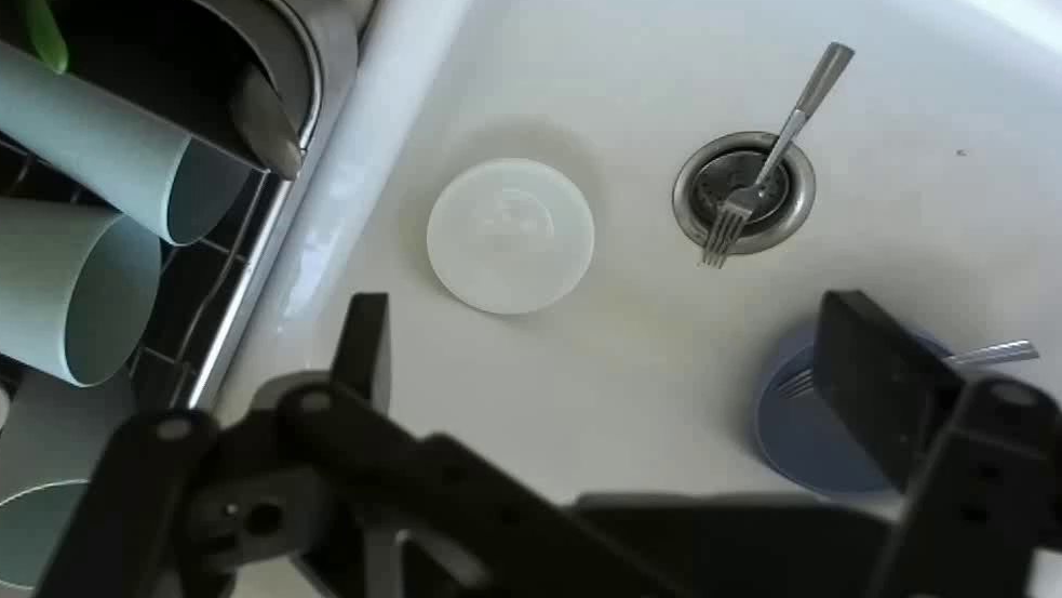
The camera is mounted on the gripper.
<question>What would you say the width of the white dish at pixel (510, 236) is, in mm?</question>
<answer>The white dish at pixel (510, 236): about 138 mm.</answer>
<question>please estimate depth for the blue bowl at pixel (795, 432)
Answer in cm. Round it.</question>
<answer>The depth is 69 cm.</answer>
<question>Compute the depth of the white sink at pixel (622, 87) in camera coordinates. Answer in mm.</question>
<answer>I'd say 627 mm.</answer>
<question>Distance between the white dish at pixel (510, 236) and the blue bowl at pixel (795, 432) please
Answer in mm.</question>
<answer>My estimate is 304 mm.</answer>
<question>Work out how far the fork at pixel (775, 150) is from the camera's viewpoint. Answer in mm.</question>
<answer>Roughly 640 mm.</answer>
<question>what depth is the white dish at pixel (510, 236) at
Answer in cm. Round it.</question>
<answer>Estimated at 65 cm.</answer>
